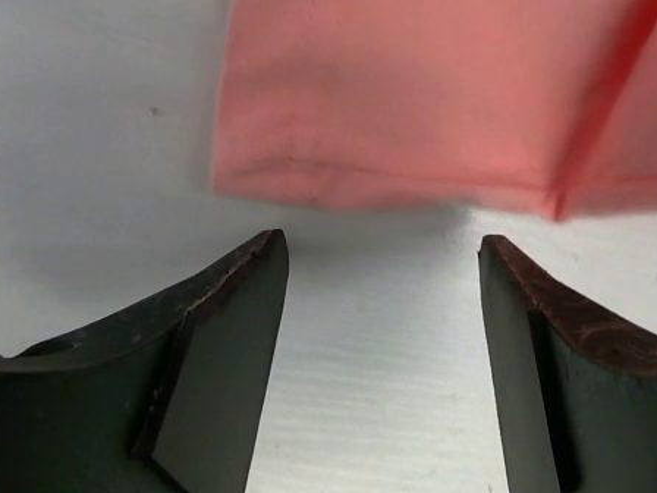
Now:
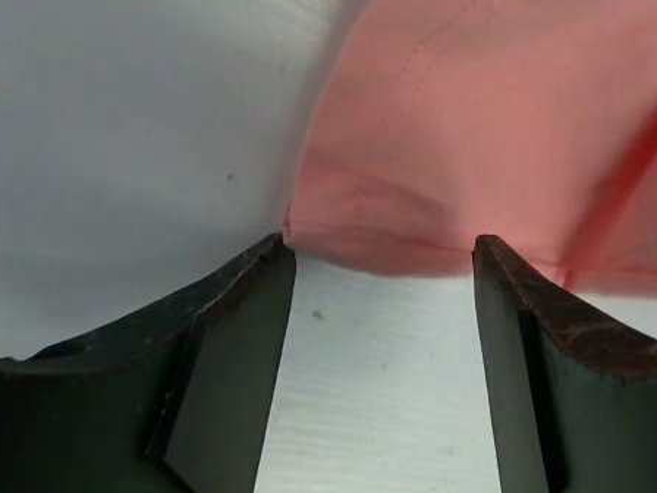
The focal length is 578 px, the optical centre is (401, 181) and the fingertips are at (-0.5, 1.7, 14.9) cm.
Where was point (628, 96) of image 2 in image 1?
out of view
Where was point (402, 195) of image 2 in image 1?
[344, 121]
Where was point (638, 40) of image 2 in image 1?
out of view
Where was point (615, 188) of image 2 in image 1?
[603, 91]
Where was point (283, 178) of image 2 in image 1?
[203, 112]
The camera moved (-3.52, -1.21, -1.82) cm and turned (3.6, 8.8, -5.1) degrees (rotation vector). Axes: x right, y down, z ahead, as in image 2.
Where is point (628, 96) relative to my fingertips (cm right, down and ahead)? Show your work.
Match in image 1: out of view, so can't triangulate
Estimated depth ≈ 15.6 cm
Right of the camera = (x − centre x) × depth ÷ focal length = (628 − 401) × 15.6 ÷ 578 = 6.1 cm
Down from the camera = (y − centre y) × depth ÷ focal length = (96 − 181) × 15.6 ÷ 578 = -2.3 cm
From the fingertips = (right, down, depth) − fingertips = (6.1, -2.3, 15.6) − (-0.5, 1.7, 14.9) = (6.6, -4.0, 0.7) cm
Between the fingers? no
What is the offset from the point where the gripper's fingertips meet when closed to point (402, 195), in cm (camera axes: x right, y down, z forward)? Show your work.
Match in image 1: (344, 121)
Lens distortion: small
With the camera's turn undone = (344, 121) rotated by (-3.6, -8.8, 5.1) degrees = (257, 147)
Disparity in x = 257 − 402 = -145 px
Pixels from centre = 257 − 401 = -144 px
Depth = (focal length × move right − pixels from centre × move ahead) ÷ disparity = (578 × (-3.52) − (-144) × (-1.82)) ÷ (-145) = (-2034.56 − 262.08) ÷ (-145) = -2296.64 ÷ (-145) = 15.8 cm
Right of the camera = (x − centre x) × depth ÷ focal length = (402 − 401) × 15.8 ÷ 578 = 0.0 cm
Down from the camera = (y − centre y) × depth ÷ focal length = (195 − 181) × 15.8 ÷ 578 = 0.4 cm
From the fingertips = (right, down, depth) − fingertips = (0.0, 0.4, 15.8) − (-0.5, 1.7, 14.9) = (0.5, -1.3, 0.9) cm
Between the fingers? no
